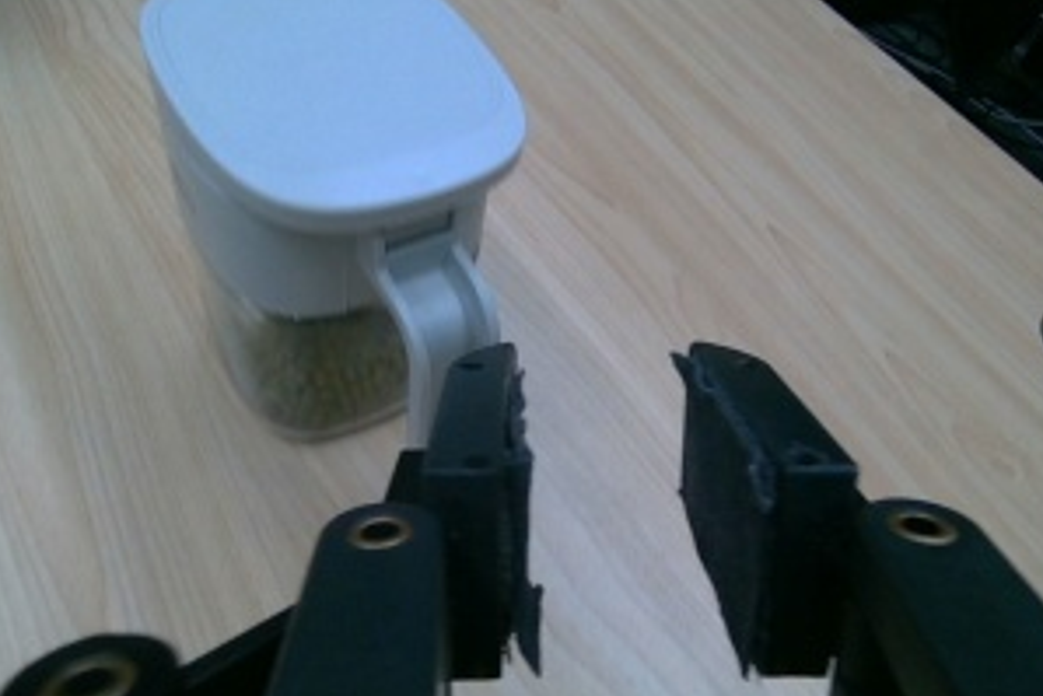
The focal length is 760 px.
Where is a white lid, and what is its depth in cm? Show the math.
Position in the image: (334, 85)
Edge pixels: (185, 126), (487, 50)
Span in the image = sqrt((487 - 185)^2 + (126 - 50)^2) = 311 px
True span ≈ 7.4 cm
Depth = focal length * true span / span in the image = 760 * 7.4 / 311 = 18.1 cm
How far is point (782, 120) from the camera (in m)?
0.40
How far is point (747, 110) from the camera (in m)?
0.40
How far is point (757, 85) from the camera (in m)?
0.41
